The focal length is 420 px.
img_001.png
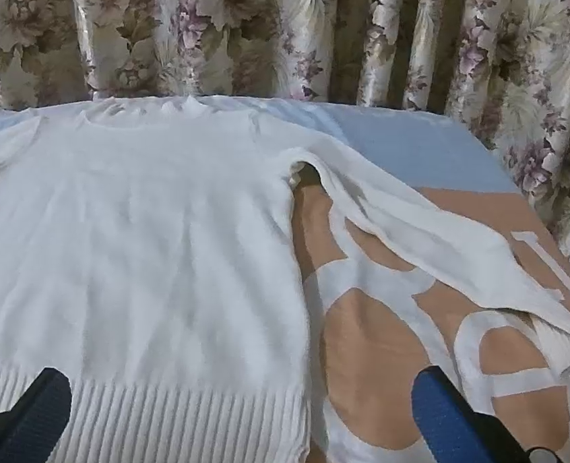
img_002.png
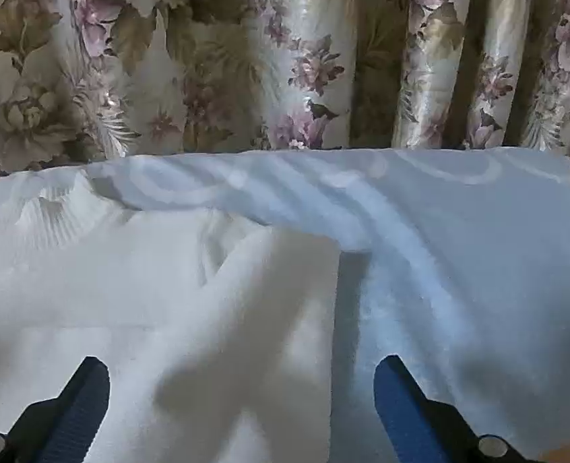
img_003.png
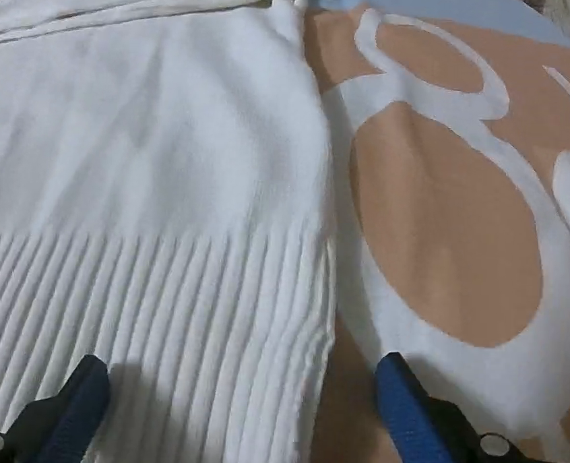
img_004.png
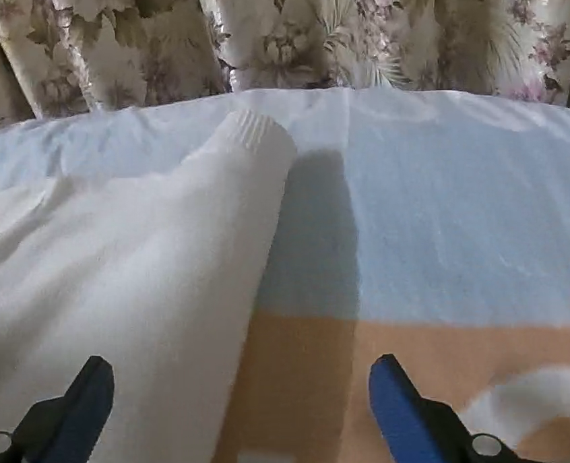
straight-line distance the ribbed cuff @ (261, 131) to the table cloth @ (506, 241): 17.2 cm
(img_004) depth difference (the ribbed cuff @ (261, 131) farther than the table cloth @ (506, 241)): 5.6 cm
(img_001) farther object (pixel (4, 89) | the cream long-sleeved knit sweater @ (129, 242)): Pixel (4, 89)
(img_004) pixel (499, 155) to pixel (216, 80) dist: 51.6 cm
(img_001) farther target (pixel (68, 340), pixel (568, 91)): Pixel (568, 91)
